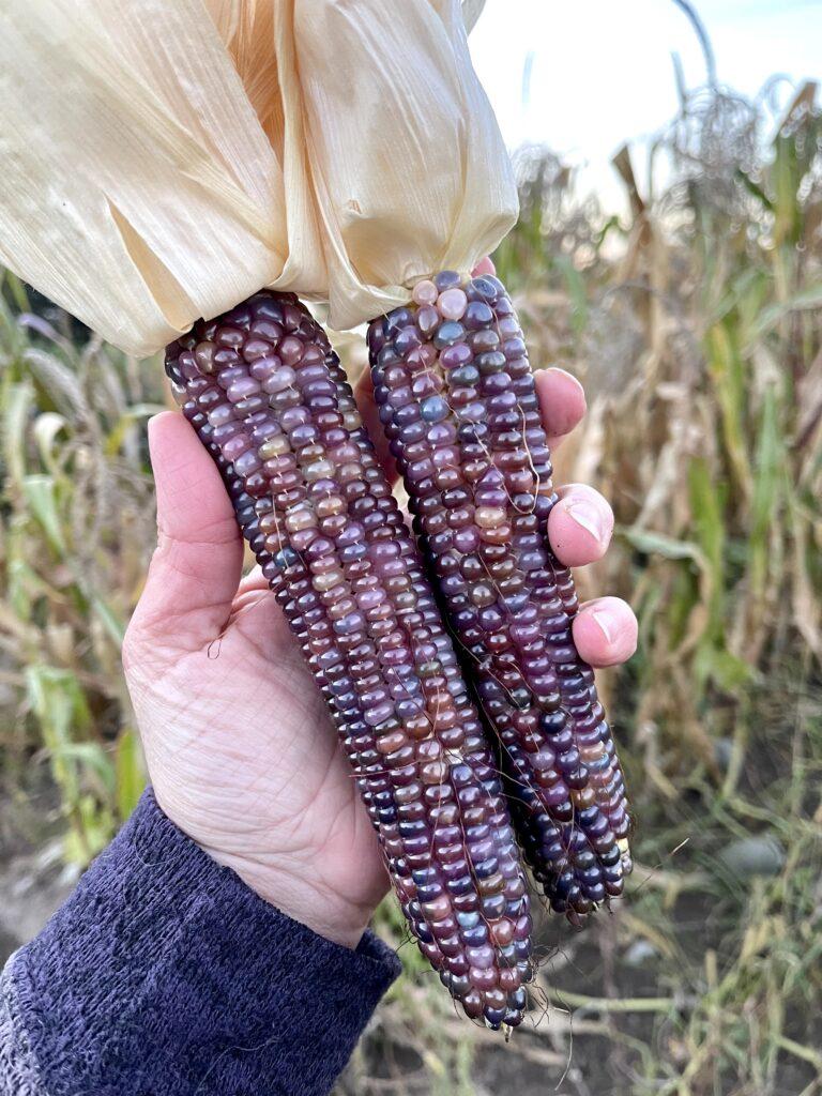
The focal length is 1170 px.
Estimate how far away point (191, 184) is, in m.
0.275
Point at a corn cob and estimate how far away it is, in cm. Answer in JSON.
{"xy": [363, 632], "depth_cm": 28.0}
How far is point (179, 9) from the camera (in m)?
0.262
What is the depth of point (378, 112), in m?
0.272
